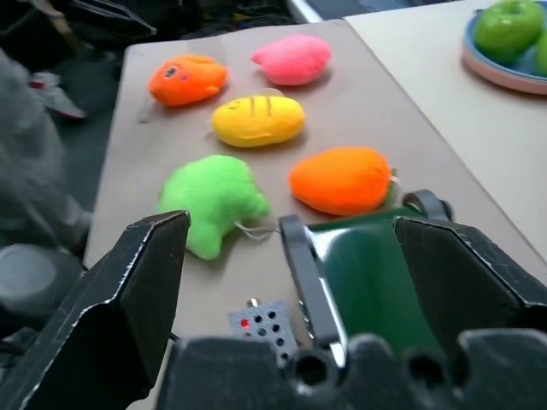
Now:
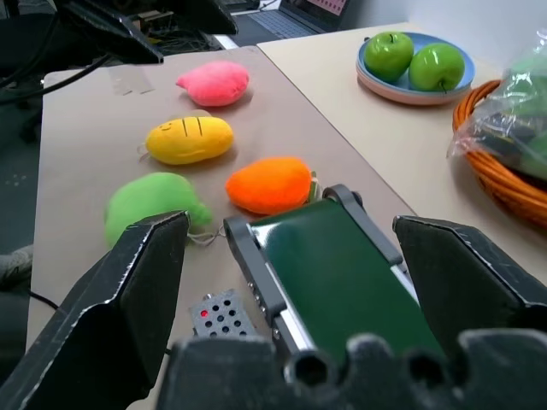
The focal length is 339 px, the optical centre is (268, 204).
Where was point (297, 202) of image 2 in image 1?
[370, 205]
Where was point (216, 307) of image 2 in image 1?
[259, 319]
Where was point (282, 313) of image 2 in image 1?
[332, 346]
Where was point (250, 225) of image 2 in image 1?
[308, 229]
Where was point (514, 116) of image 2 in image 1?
out of view
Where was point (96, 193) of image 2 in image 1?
[157, 171]
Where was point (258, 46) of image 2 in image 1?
[345, 19]
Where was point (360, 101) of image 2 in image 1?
[461, 86]
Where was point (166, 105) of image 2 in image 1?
[238, 82]
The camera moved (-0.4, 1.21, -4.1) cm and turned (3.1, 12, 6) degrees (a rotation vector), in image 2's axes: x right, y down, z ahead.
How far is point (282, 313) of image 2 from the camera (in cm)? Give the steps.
Match in image 1: (332, 346)
Lens distortion: small
Without the rotation = (332, 346) rotated by (-3.1, -12, -6) degrees = (276, 361)
Disparity in y = 361 - 313 = 48 px
Pixels from centre = 361 - 204 = 157 px
Depth = (focal length * move down - pixels from centre * move ahead) / disparity = (339 * 1.21 - 157 * (-4.1)) / 48 = (410.19 - (-643.7)) / 48 = 1053.89 / 48 = 22.0 cm
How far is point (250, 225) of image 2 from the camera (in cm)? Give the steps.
Match in image 1: (308, 229)
Lens distortion: small
Without the rotation = (308, 229) rotated by (-3.1, -12, -6) degrees = (240, 247)
Disparity in y = 247 - 225 = 22 px
Pixels from centre = 247 - 204 = 43 px
Depth = (focal length * move down - pixels from centre * move ahead) / disparity = (339 * 1.21 - 43 * (-4.1)) / 22 = (410.19 - (-176.3)) / 22 = 586.49 / 22 = 26.7 cm
